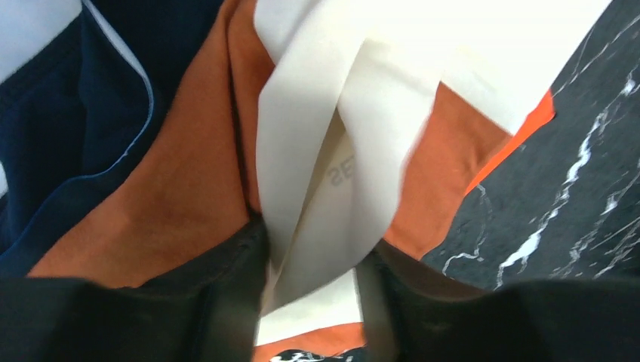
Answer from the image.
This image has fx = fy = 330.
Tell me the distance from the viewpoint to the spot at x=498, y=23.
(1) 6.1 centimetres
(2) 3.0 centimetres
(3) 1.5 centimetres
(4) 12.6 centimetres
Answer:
(4) 12.6 centimetres
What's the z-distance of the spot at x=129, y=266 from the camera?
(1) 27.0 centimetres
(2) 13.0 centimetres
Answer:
(2) 13.0 centimetres
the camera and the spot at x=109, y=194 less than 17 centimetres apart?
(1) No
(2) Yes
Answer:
(2) Yes
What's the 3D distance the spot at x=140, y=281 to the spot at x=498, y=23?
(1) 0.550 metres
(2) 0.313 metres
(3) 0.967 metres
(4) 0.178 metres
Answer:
(4) 0.178 metres
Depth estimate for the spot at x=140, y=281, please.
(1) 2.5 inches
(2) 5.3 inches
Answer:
(2) 5.3 inches
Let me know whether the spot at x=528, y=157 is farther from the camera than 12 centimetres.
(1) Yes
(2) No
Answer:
(1) Yes
